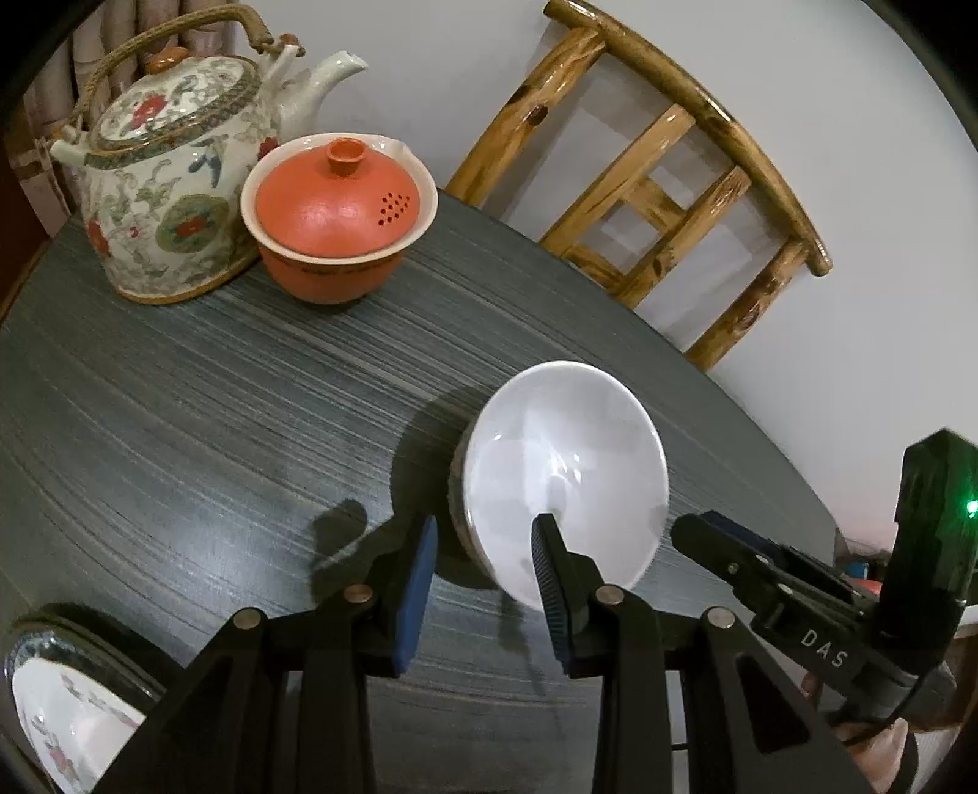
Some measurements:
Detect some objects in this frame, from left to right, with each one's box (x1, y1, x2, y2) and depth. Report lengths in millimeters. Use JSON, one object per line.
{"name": "orange lidded teapot", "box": [241, 133, 438, 304], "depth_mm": 125}
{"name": "white bowl", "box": [450, 361, 668, 611], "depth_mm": 207}

